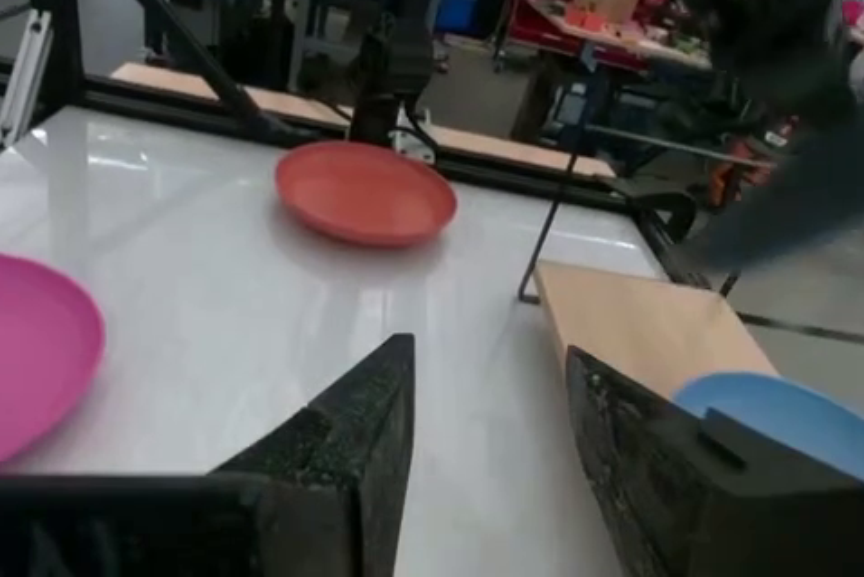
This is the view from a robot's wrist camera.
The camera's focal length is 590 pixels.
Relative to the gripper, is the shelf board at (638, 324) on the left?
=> No
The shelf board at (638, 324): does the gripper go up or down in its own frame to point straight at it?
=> Down
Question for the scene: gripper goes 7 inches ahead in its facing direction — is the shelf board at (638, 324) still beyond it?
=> Yes
